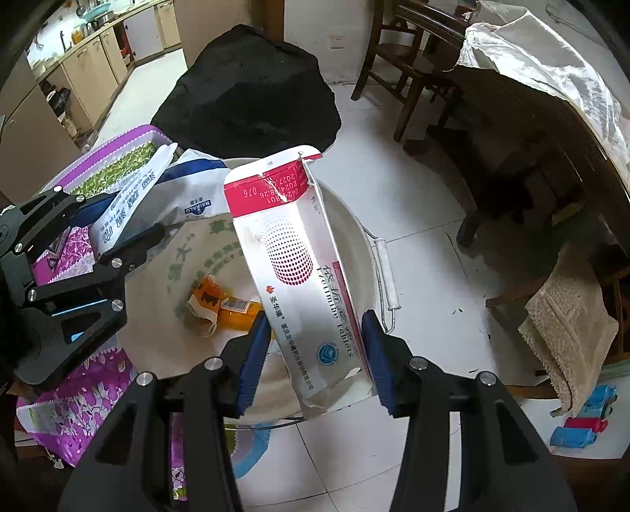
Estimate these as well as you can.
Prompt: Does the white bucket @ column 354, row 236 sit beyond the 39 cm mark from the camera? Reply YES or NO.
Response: NO

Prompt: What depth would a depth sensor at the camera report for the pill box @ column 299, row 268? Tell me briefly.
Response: 11.5 cm.

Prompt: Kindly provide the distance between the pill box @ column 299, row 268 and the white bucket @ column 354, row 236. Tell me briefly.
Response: They're about 10.4 cm apart.

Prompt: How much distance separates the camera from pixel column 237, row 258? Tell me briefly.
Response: It's about 39.4 cm away.

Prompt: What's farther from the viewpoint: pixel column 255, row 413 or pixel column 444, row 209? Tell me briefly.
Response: It would be pixel column 444, row 209.

